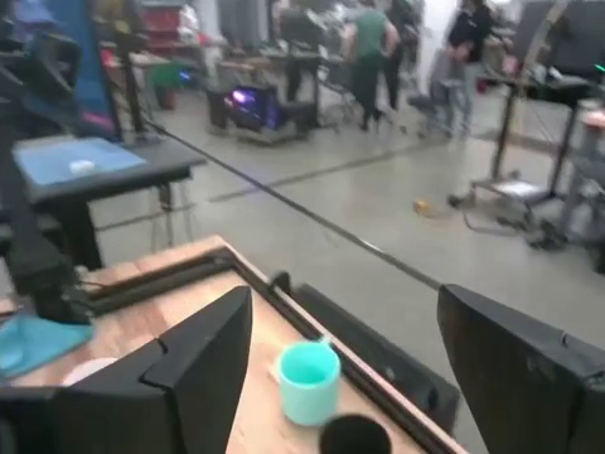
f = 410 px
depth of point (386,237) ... 2.96 metres
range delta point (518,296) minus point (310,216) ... -1.00 metres
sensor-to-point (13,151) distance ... 0.68 metres
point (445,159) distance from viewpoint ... 4.56 metres
